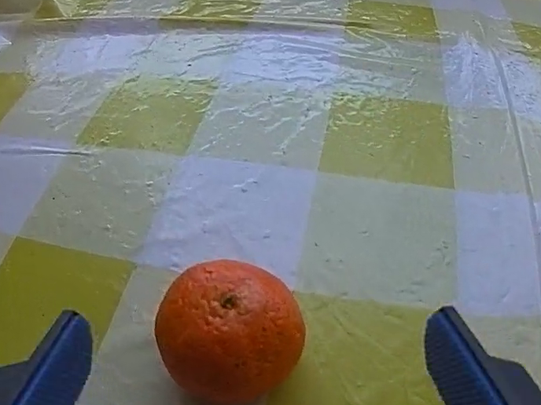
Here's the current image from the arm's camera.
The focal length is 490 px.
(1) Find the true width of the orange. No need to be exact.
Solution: 4 centimeters
